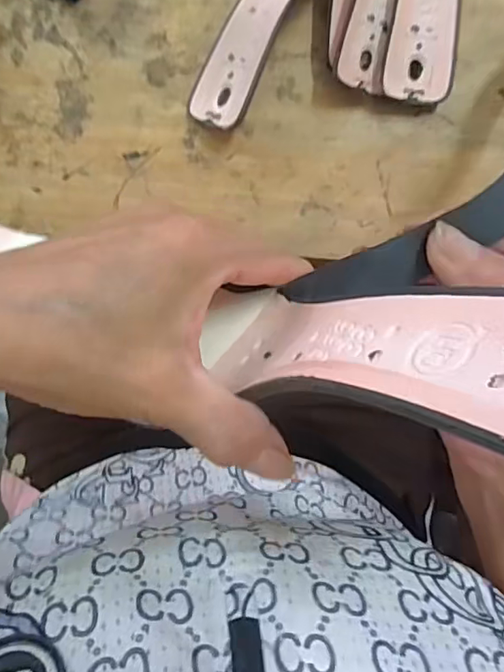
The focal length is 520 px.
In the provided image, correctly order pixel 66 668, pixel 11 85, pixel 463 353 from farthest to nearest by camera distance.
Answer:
pixel 11 85, pixel 66 668, pixel 463 353

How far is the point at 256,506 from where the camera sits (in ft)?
0.936

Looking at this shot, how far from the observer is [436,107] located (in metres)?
0.367

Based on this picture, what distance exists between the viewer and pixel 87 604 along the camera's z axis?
7.62 inches

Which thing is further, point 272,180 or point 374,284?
point 272,180

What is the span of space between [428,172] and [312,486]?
229mm

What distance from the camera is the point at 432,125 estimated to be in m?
0.367

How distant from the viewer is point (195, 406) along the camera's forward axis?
170 mm

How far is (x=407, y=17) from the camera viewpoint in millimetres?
337

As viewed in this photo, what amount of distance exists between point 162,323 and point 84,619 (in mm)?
112

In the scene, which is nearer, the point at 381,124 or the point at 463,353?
the point at 463,353

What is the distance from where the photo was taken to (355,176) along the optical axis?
0.367 m

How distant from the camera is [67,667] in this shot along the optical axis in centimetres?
17.7

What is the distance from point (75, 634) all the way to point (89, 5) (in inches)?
15.27

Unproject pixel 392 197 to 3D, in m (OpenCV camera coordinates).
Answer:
(0.099, -0.100, 0.368)

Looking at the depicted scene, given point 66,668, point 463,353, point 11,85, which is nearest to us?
point 463,353

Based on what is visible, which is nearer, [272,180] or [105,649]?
[105,649]

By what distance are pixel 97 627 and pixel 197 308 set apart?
117 millimetres

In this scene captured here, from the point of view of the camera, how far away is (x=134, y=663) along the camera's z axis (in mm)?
177

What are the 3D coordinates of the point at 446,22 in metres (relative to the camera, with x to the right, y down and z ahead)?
(0.130, -0.213, 0.343)

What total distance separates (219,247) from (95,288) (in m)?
0.045

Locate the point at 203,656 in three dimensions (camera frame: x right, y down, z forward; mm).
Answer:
(-17, 106, 182)

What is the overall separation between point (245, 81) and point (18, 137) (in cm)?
16.9
